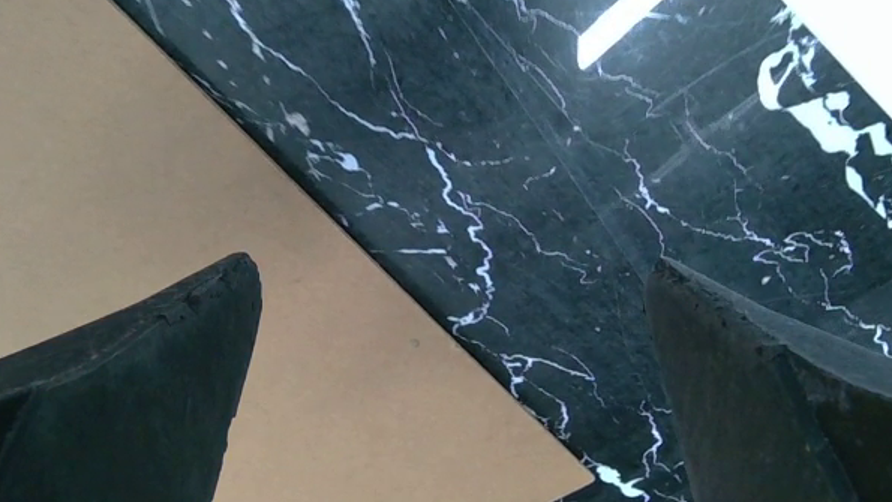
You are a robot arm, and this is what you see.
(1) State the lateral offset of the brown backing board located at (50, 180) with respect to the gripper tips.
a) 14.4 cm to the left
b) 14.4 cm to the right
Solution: a
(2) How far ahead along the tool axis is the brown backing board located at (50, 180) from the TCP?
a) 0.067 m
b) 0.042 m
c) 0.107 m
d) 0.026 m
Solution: a
